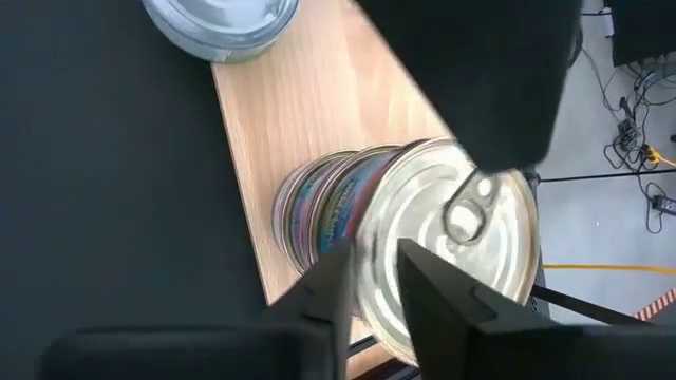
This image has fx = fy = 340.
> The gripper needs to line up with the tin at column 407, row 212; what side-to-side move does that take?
Roughly 0.5 in right for the tin at column 407, row 212.
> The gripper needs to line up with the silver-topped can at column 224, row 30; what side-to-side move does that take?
Roughly 2.8 in left for the silver-topped can at column 224, row 30.
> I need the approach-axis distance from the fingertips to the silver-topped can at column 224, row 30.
Close to 3.7 in.
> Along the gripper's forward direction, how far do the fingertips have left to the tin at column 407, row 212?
I'd say 0.6 in.
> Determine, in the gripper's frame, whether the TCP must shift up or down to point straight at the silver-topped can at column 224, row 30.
For pointing at the silver-topped can at column 224, row 30, the required vertical shift in the gripper frame is up.
